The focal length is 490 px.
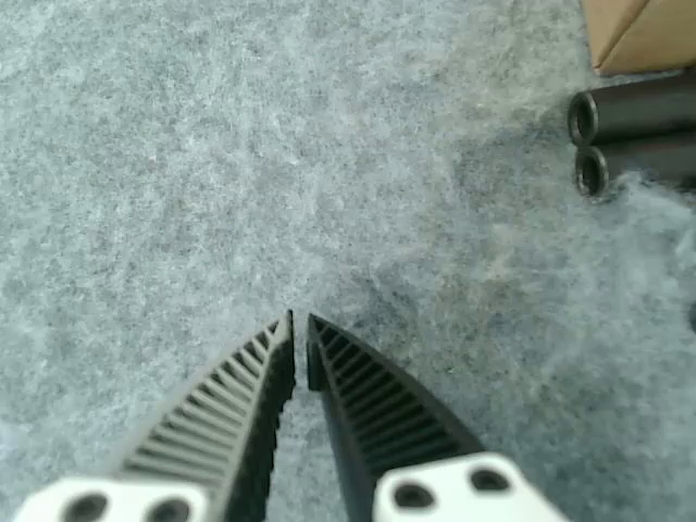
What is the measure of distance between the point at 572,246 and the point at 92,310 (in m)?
0.144

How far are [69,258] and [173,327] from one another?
0.140 feet

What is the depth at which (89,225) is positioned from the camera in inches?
6.23

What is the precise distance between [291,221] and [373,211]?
25 mm

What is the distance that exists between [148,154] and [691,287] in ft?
0.537

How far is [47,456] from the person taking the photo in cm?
14.7

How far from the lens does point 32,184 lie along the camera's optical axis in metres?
0.163

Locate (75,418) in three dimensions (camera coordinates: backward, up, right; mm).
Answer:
(-148, -46, -82)

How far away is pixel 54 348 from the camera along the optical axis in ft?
0.502

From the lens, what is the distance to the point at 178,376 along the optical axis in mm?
146

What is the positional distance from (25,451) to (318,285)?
0.336 ft

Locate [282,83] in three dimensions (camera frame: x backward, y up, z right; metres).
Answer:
(-0.157, 0.059, -0.021)

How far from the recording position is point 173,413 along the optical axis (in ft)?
0.304

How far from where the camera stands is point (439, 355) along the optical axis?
5.33 inches

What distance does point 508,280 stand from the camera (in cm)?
13.8

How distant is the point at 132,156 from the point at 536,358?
0.138 meters

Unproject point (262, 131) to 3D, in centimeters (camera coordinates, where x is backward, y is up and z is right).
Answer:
(-15.6, 4.3, -2.7)

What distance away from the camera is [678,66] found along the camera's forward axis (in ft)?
0.457
